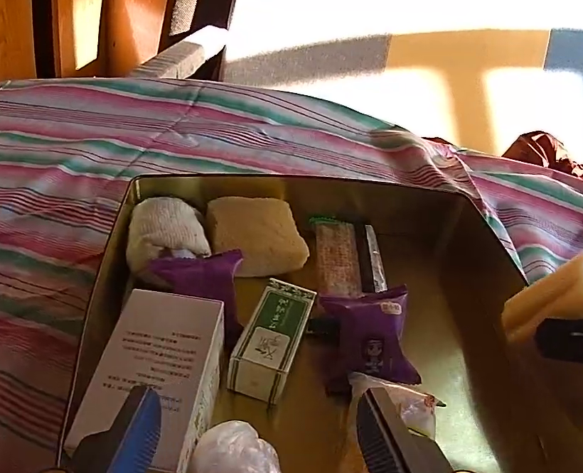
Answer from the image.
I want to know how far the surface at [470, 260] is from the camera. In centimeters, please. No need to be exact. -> 34
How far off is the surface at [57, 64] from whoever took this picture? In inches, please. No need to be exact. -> 38
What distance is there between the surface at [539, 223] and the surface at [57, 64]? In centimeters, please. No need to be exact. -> 113
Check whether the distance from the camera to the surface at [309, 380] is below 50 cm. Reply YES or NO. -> YES.
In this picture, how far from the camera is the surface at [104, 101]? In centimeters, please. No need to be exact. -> 51
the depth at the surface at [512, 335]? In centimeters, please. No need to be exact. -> 21
